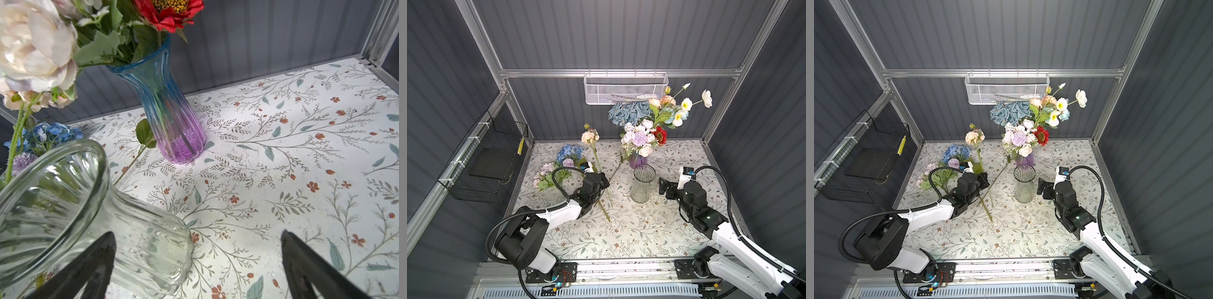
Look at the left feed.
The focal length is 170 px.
> Should the jaws be shifted right to match up with the purple-blue vase at (168, 117)?
1) Yes 2) No
2
> If the gripper moves 10 centimeters in the direction it points, is it still short of the purple-blue vase at (168, 117), or not?
1) Yes 2) No
1
